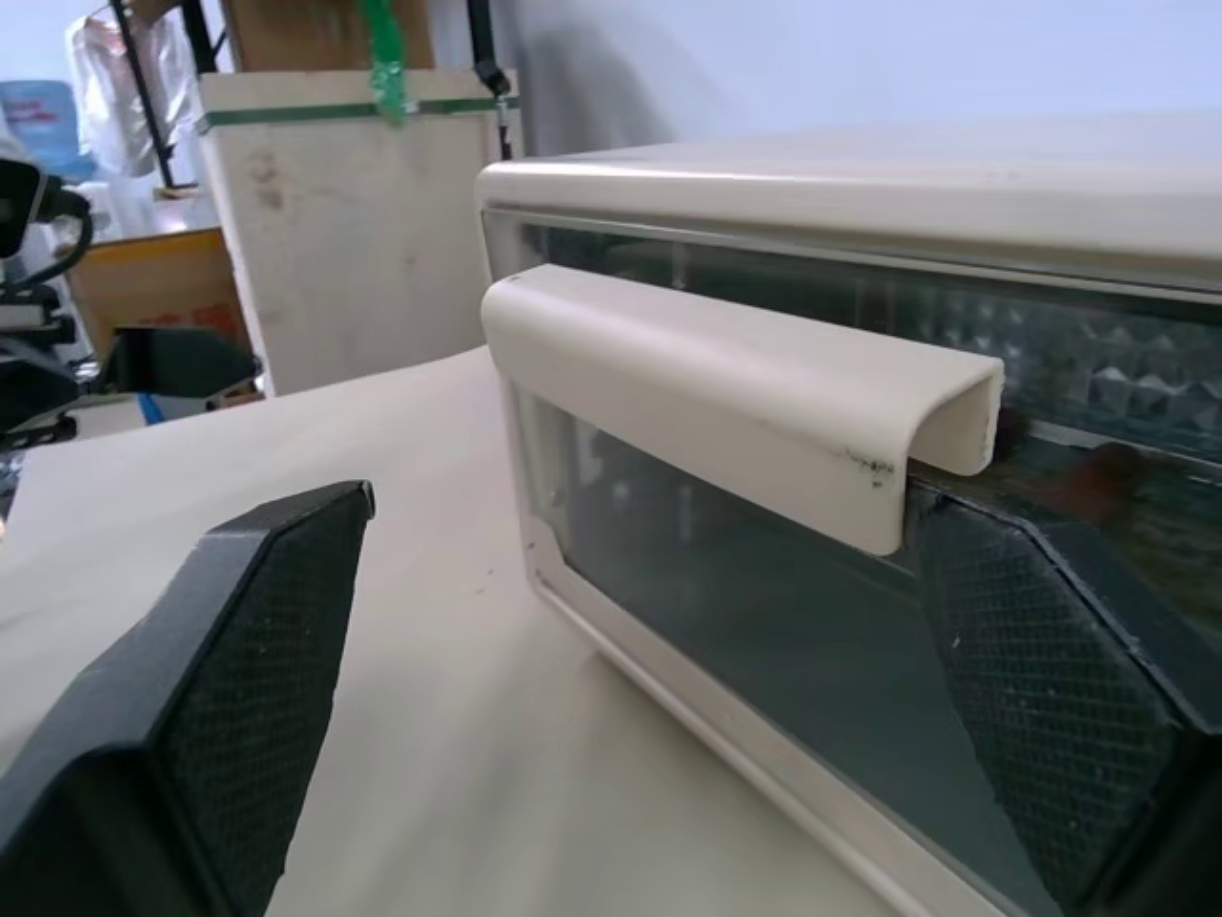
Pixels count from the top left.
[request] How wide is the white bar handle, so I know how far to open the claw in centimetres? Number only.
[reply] 3.5
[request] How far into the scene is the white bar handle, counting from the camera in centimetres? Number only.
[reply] 12.1
